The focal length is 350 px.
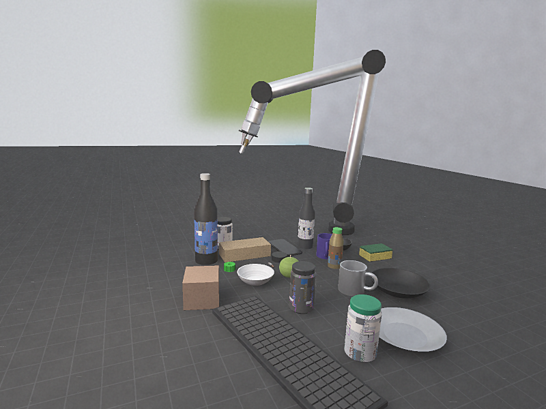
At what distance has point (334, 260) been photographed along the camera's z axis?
1153 mm

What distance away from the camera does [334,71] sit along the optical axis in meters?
1.360

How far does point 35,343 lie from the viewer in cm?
74.4

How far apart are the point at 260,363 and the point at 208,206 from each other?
0.551 m

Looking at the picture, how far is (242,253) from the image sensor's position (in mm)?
1198

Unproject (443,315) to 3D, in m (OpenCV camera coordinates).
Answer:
(0.448, 0.291, 0.906)

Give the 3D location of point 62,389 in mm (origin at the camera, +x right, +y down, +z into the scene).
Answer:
(-381, 335, 626)

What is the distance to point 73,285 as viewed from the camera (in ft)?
3.264

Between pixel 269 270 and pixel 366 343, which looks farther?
pixel 269 270

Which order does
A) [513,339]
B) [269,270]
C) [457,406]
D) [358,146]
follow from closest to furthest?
1. [457,406]
2. [513,339]
3. [269,270]
4. [358,146]

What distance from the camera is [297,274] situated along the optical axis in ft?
2.840

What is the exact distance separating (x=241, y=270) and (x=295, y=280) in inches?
9.93

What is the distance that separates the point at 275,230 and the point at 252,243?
0.295m

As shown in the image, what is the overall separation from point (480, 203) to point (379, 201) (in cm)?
63.8

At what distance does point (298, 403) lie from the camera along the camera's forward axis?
60.6 centimetres

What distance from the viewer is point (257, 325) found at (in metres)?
0.806

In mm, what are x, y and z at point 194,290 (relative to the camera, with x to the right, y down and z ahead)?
(-200, 217, 877)

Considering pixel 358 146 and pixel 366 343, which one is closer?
pixel 366 343

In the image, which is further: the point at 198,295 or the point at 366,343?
the point at 198,295

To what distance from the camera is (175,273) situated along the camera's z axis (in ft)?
3.567

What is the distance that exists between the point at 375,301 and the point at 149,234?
101.4 cm

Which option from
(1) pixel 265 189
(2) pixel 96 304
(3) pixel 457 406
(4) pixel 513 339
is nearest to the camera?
(3) pixel 457 406

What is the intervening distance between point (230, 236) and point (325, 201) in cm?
93.6
